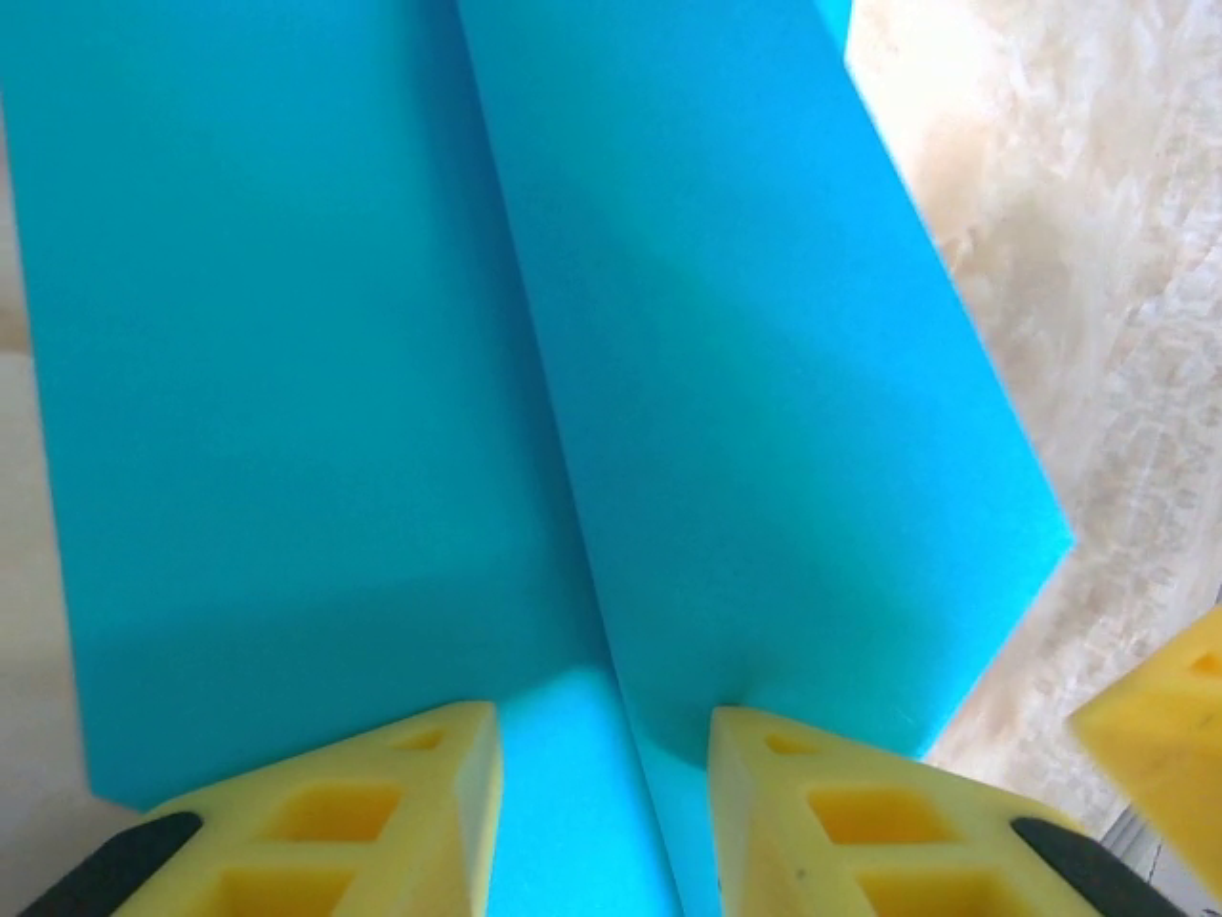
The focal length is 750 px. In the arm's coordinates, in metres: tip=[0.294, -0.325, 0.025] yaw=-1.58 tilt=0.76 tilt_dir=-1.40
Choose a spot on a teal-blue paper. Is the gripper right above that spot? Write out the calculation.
Teal-blue paper: pixel (825, 526)
Spot straight below the gripper: (576, 718)
Gap right in the picture ≈ 0.028 m
Gap up in the picture ≈ 0.024 m
Picture right, in the arm's axes = (cos(yaw), sin(yaw)) = (cos(-1.58), sin(-1.58)) = (-0.009, -1.000)
Picture up, in the arm's axes = (-sin(yaw), cos(yaw)) = (1.000, -0.009)
Move = gap right × picture right + gap up × picture up = 0.028 × (-0.009, -1.000) + 0.024 × (1.000, -0.009) = (0.024, -0.028) m
New position = tip + move = (0.294, -0.325) + (0.024, -0.028) = (0.318, -0.353) m
Distance to move = √(0.024² + (-0.028)²) = 0.037 m
Lined up (within 0.02 m)? 0.037 ≥ 0.02, so no
